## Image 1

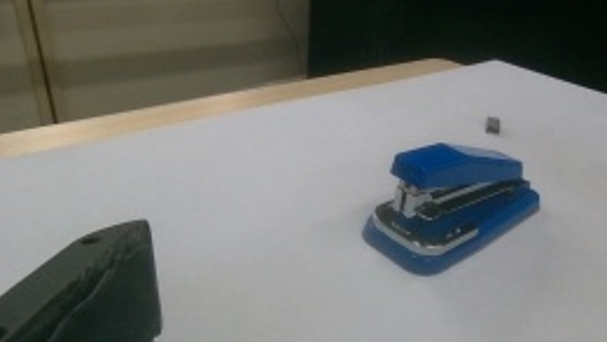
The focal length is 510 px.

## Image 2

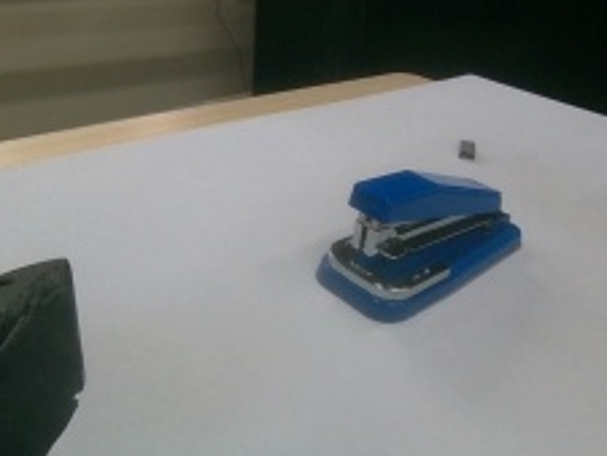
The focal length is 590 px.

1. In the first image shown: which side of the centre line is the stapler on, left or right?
right
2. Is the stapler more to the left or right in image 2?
right
